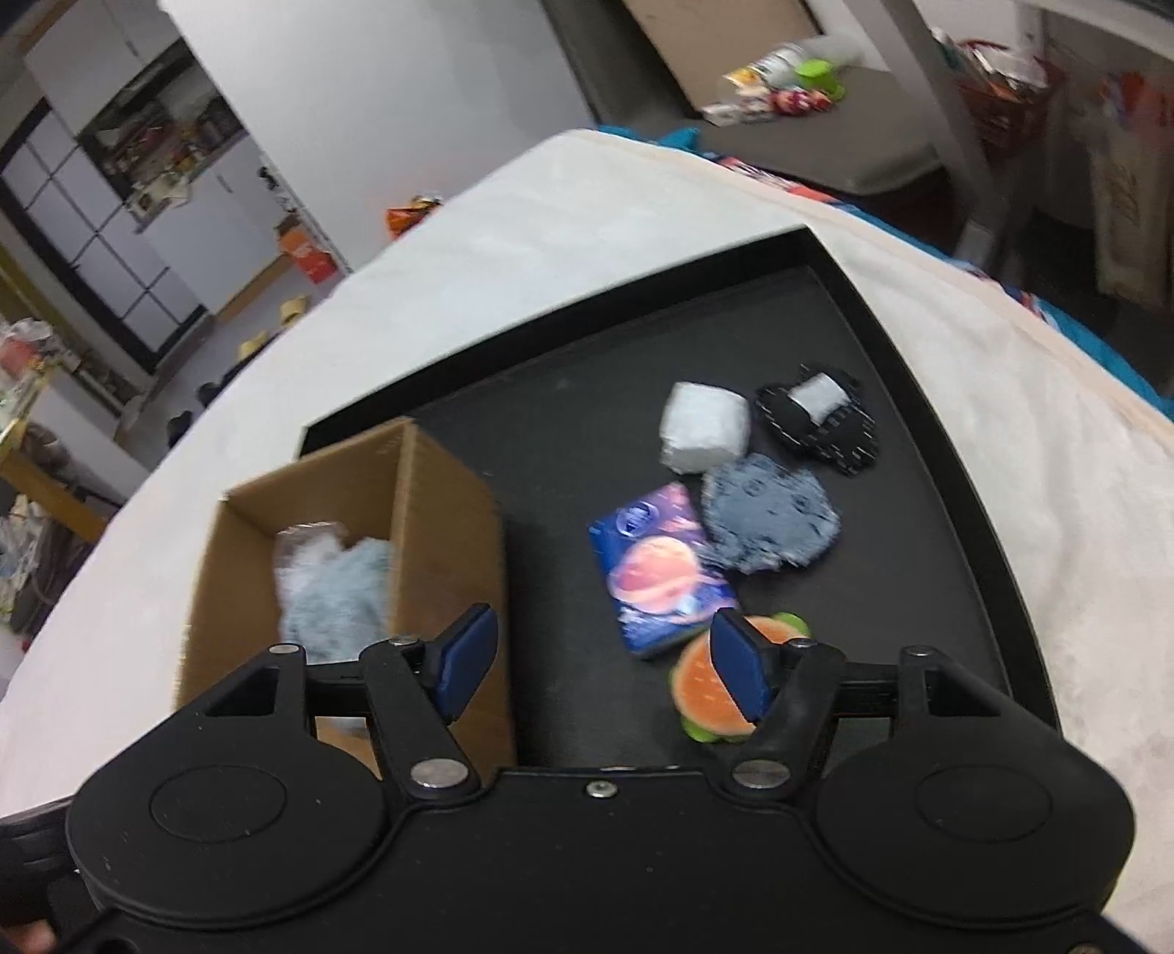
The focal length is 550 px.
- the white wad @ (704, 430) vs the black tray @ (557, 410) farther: black tray
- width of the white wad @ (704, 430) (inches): 2
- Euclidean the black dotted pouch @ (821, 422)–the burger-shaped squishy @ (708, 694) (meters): 0.14
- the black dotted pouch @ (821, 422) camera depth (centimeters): 25
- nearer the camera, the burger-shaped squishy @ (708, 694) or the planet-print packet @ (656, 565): burger-shaped squishy
